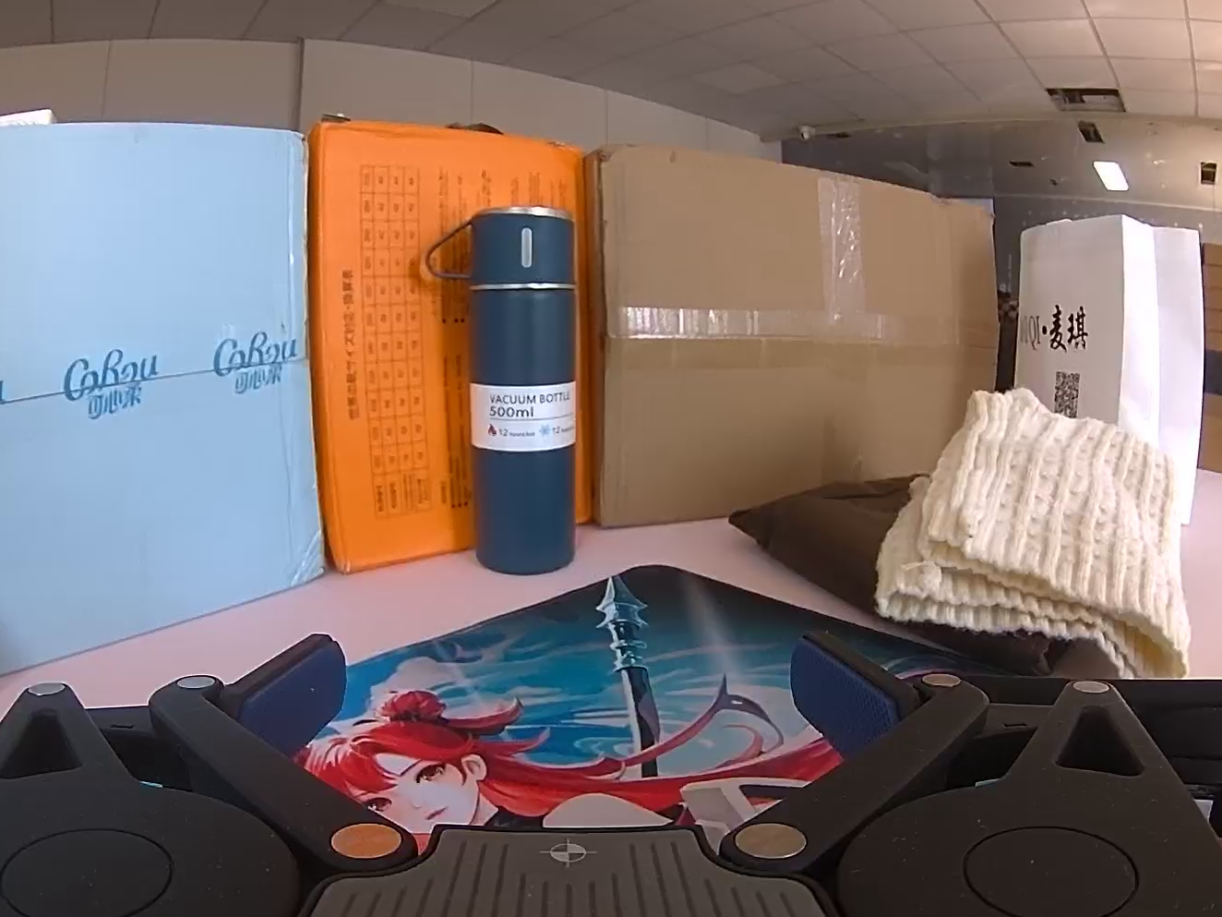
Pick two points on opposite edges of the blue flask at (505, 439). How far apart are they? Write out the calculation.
Physical span ≈ 21.9 cm
Opposite edges: (497, 208), (510, 572)
Span in the image = √((510 − 497)² + (572 − 208)²) = 364 px
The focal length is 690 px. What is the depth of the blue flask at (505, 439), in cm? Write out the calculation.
Depth = focal length × physical span ÷ span in the image = 690 × 21.9 ÷ 364 = 41.5 cm
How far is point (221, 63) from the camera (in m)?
3.06
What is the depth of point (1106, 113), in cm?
322.2
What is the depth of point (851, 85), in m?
3.99
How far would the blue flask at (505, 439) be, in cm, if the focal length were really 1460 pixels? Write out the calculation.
Depth = focal length × physical span ÷ span in the image = 1460 × 21.9 ÷ 364 = 87.8 cm
